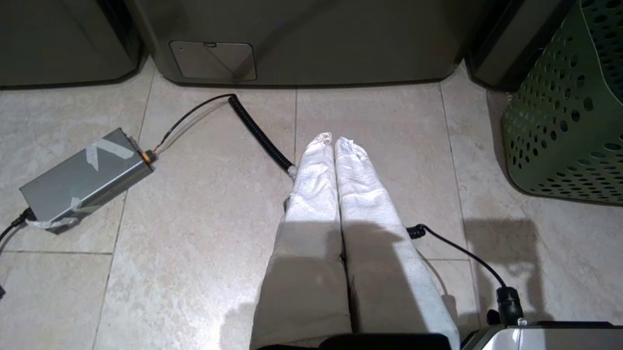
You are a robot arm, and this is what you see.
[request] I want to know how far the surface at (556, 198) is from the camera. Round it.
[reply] 76 centimeters
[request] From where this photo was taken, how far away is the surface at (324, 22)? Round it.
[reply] 66 centimeters
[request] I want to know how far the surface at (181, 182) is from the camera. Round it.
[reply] 74 centimeters
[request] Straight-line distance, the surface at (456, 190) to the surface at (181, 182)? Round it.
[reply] 55 centimeters
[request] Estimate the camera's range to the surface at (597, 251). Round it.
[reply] 72 centimeters
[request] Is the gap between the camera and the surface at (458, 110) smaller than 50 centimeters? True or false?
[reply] false
